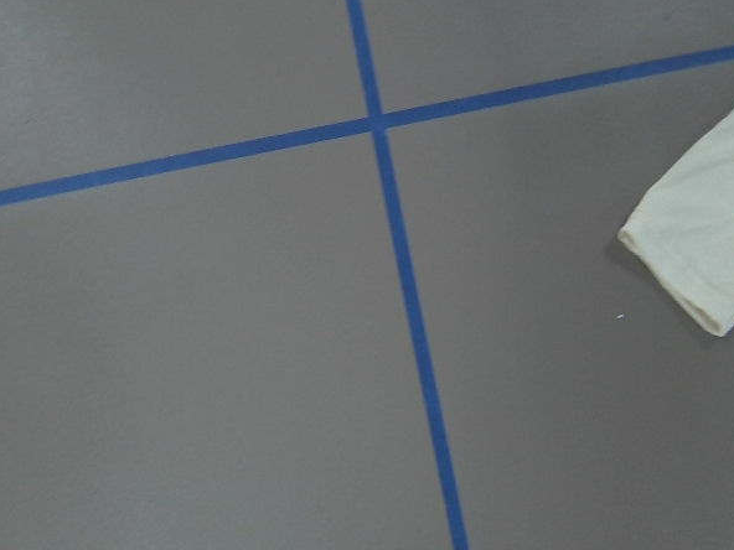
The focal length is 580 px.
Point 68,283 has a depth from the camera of 0.378 m.
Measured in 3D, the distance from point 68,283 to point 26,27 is 0.175 m.
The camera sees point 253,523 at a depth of 0.371 m.
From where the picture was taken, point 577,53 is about 0.397 m away.
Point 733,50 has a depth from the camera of 0.399 m.
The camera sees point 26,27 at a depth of 0.389 m.
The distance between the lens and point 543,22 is 0.398 m.
